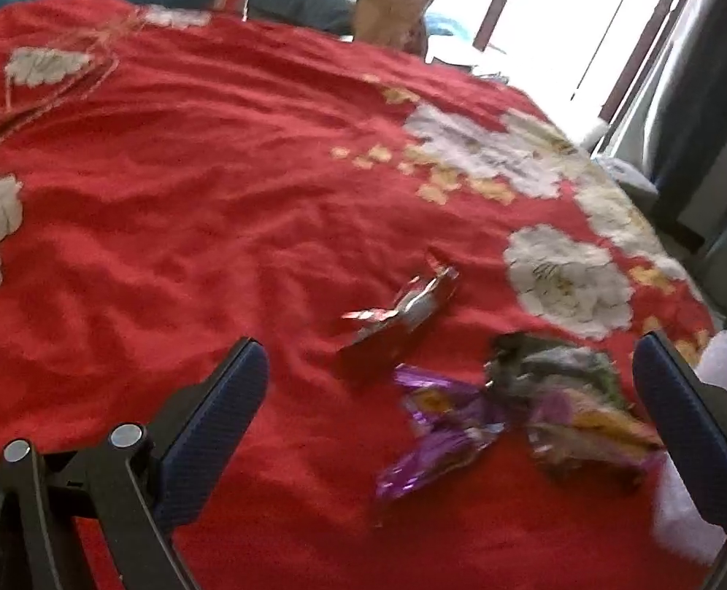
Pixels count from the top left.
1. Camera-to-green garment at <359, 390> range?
There isn't a green garment in this view.
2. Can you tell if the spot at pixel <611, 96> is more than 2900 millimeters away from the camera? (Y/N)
N
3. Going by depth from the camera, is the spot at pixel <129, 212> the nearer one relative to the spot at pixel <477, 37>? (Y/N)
Y
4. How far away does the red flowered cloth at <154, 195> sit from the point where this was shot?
The camera is 239 millimeters from the red flowered cloth at <154, 195>.
